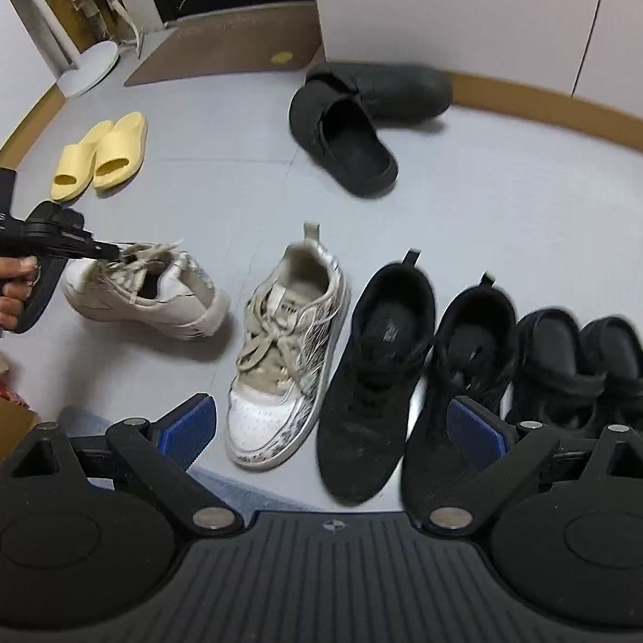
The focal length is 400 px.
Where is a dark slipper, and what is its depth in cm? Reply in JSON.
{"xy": [331, 125], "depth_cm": 64.7}
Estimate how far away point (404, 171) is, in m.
0.66
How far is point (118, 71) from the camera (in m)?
1.00
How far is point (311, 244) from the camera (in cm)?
48.2
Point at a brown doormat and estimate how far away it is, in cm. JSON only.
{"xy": [277, 36], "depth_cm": 93.5}
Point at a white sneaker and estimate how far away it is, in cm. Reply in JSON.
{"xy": [295, 313], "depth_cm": 44.8}
